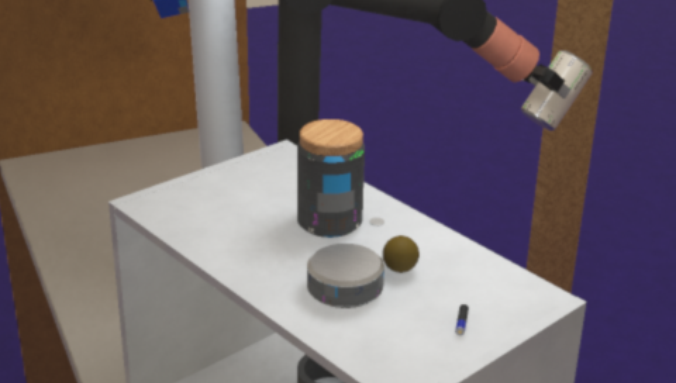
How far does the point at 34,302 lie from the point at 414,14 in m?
1.21

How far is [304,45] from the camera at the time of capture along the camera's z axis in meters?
1.44

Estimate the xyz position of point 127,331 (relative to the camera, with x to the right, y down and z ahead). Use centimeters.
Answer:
(-27.8, 18.6, 139.8)

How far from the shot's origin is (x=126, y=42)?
6.939 feet

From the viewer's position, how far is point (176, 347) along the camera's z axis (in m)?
1.47

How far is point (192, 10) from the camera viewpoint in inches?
58.53

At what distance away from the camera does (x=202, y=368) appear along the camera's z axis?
1520 millimetres

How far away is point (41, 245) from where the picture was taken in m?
1.84

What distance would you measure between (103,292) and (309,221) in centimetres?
60.6

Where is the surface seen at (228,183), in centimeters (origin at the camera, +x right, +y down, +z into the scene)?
(-14.2, -1.0, 135.9)

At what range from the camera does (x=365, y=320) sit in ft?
3.60

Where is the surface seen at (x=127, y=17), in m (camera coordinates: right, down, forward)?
(-0.422, -0.350, 2.092)

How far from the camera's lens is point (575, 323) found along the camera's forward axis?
1128 mm

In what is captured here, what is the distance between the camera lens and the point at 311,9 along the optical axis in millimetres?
1407
